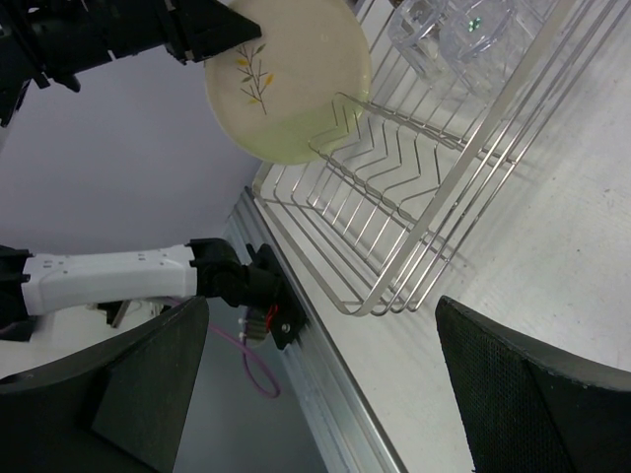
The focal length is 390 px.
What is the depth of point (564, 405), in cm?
6.9
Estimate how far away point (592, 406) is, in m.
0.062
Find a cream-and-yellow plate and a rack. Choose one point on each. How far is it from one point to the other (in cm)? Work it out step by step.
Cream-and-yellow plate: pixel (272, 86), depth ~ 47.0 cm
Rack: pixel (376, 216), depth ~ 49.6 cm
Difference across the image ~ 20.3 cm
Depth difference = 49.6 - 47.0 = 2.6 cm
Total distance = sqrt(difference across the image**2 + depth difference**2) = sqrt(20.3**2 + 2.6**2) = 20.5 cm
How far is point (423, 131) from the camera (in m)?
0.462
